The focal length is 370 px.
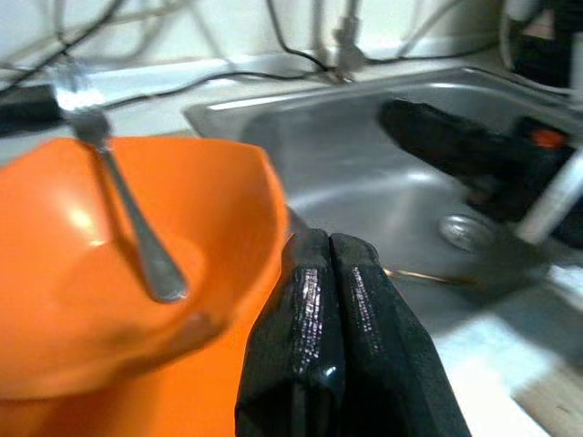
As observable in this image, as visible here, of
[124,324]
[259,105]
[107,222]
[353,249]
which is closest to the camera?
[353,249]

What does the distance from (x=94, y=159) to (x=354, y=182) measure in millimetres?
457

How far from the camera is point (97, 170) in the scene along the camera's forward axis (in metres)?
0.264

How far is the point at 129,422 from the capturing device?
16.9cm

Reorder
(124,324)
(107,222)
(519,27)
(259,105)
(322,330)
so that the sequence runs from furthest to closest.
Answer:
(519,27) → (259,105) → (107,222) → (124,324) → (322,330)

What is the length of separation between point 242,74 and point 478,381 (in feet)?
1.610

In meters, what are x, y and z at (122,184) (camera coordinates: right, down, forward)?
(-0.118, -0.024, 0.250)

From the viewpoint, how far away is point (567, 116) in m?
0.534

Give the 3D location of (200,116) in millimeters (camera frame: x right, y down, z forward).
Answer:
(-116, -126, 451)

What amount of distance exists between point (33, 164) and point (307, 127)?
0.368 m

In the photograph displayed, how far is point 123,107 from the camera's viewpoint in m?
0.464

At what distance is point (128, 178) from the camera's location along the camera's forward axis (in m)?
0.272

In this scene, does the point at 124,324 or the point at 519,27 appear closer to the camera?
the point at 124,324

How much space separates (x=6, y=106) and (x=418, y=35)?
644 millimetres

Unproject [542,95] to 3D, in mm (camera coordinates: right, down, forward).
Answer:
(396, -200, 586)

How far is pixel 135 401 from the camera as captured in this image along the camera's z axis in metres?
0.176

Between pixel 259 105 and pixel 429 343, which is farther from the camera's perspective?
pixel 259 105

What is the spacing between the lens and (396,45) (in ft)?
2.179

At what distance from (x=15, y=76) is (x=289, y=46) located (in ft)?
1.191

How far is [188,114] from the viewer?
1.499 feet

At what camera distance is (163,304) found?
227 mm

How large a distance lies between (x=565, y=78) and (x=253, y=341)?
0.710m

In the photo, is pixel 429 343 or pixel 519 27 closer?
pixel 429 343
